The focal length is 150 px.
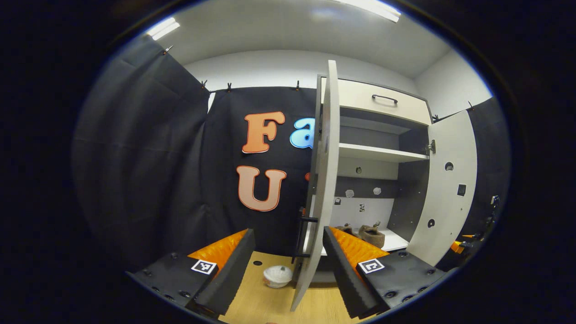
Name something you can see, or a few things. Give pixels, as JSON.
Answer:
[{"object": "shoe cabinet", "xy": [384, 155]}]

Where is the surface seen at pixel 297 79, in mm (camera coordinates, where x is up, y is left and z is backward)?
(775, -75, -1034)

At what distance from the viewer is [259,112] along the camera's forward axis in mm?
926

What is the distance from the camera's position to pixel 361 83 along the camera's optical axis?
439 mm

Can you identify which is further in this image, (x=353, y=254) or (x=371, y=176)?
(x=371, y=176)

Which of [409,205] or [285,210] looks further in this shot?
[285,210]

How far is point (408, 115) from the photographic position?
0.410 m

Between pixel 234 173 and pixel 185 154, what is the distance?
1.183ft

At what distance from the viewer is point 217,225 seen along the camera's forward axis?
2.718 feet

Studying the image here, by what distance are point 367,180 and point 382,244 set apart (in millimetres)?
404

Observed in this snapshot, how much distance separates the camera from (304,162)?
0.847 meters

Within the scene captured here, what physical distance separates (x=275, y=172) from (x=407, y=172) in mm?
751

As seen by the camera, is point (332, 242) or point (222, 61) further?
point (222, 61)

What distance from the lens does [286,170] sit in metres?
0.855

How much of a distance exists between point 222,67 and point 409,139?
5.541 feet

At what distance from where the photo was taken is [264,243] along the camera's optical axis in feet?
2.761

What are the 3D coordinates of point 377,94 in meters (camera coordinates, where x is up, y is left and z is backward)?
(0.296, -0.345, -0.431)

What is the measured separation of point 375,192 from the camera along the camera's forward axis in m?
0.707
